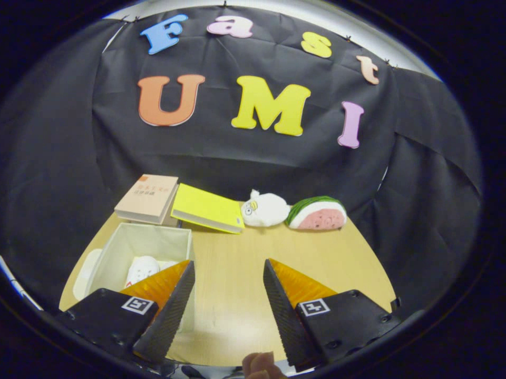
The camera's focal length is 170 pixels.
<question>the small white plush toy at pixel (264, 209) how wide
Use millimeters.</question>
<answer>181 mm</answer>
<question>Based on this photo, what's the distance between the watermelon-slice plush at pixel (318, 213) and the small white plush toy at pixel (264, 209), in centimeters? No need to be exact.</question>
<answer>22 cm</answer>
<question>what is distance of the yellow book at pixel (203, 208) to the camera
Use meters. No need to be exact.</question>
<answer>0.57 m</answer>
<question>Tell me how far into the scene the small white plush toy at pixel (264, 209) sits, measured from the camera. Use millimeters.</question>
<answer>602 mm</answer>
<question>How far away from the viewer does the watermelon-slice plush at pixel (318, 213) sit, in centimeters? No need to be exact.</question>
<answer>60 cm</answer>
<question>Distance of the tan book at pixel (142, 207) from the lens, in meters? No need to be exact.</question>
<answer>0.47 m</answer>
